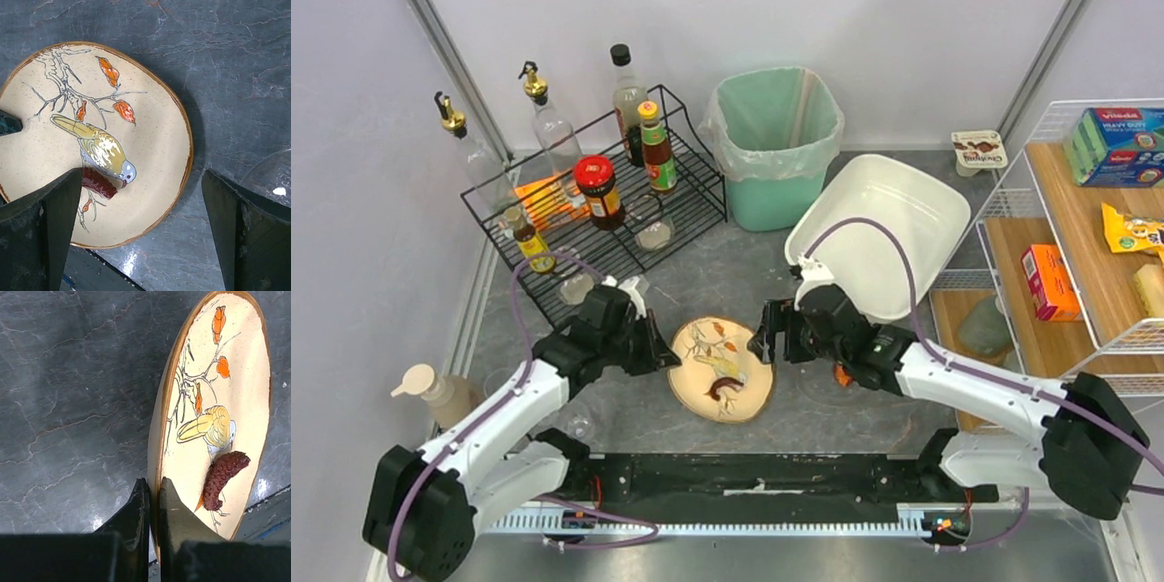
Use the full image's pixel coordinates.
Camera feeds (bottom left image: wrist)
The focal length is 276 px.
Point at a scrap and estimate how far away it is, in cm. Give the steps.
Location: (223, 479)
Edge pixels: (203, 506), (238, 451)
Size in the image = √((238 − 203)² + (506 − 451)²) = 65 px
Real size ≈ 5.2 cm
Distance = focal length × real size / size in the image = 276 × 5.2 / 65 = 22.1 cm
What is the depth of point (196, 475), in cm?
19.5
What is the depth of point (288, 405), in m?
0.328
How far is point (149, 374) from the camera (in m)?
0.206
